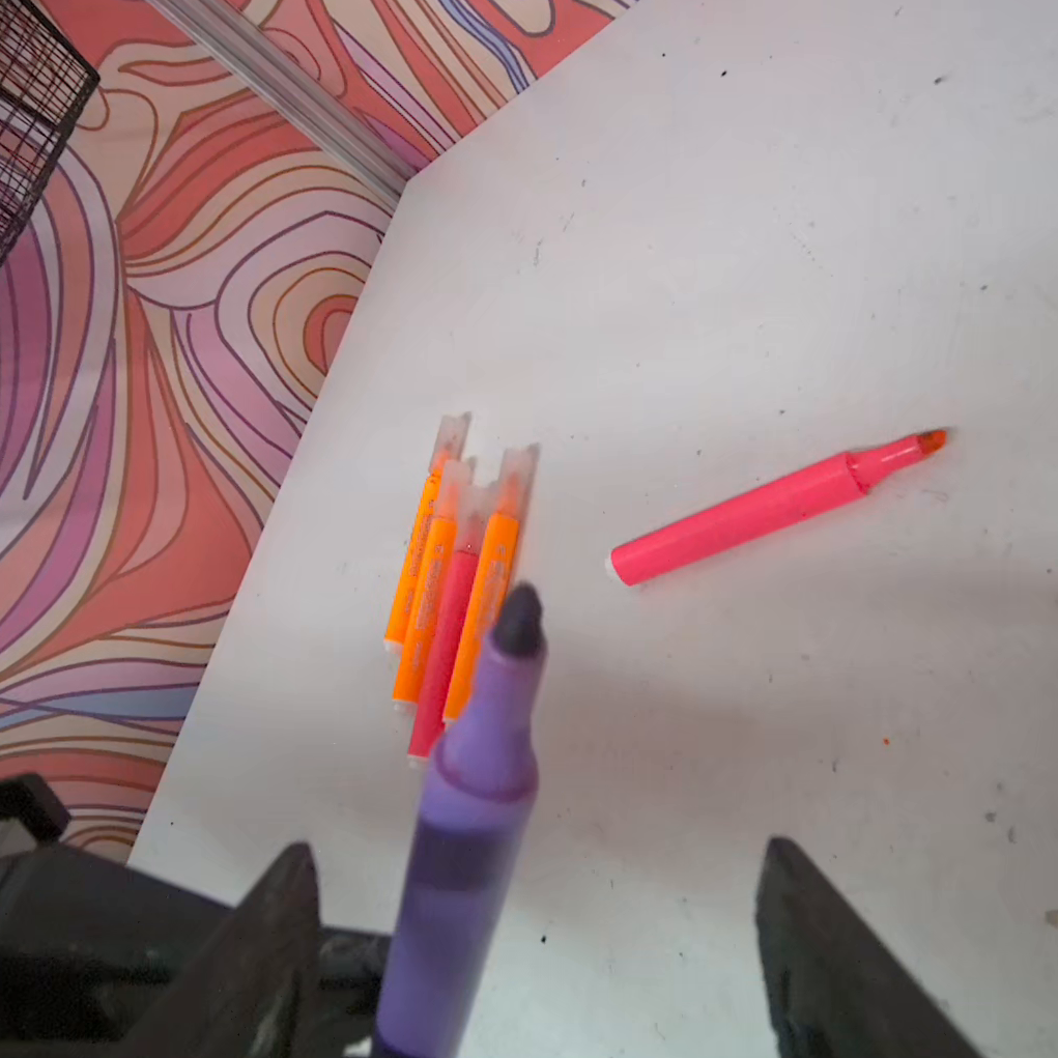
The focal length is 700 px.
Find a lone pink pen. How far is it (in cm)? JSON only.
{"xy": [766, 508], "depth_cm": 23.1}
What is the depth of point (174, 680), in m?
0.637
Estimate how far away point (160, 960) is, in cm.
12.2
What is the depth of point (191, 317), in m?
0.669
